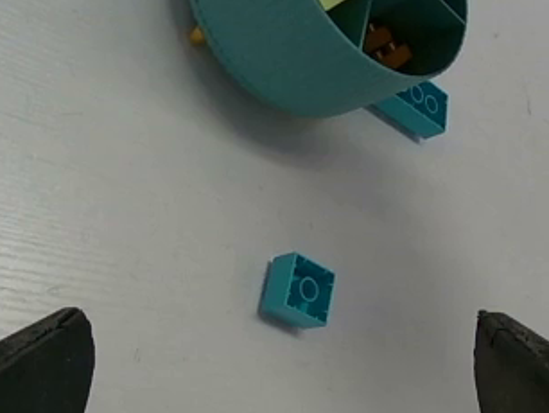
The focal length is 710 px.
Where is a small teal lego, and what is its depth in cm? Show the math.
Location: (302, 286)
Opposite edges: (290, 325), (308, 259)
Apparent size = sqrt((308 - 290)**2 + (325 - 259)**2) = 68 px
Real size ~ 3.7 cm
Depth = focal length * real size / apparent size = 710 * 3.7 / 68 = 38.6 cm
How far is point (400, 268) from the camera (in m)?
0.472
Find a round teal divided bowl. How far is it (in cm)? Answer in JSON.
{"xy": [289, 51], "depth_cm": 34.4}
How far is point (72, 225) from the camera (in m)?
0.322
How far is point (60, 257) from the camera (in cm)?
31.5
